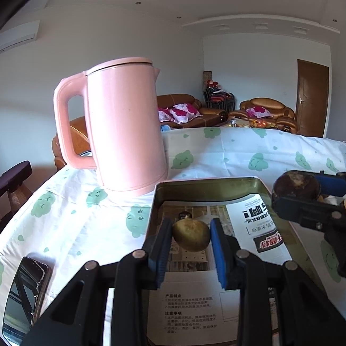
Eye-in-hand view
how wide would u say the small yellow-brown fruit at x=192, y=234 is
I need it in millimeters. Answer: 30
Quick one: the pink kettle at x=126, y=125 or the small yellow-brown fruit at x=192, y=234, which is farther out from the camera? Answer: pink kettle
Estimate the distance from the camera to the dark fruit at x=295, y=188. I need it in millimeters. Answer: 104
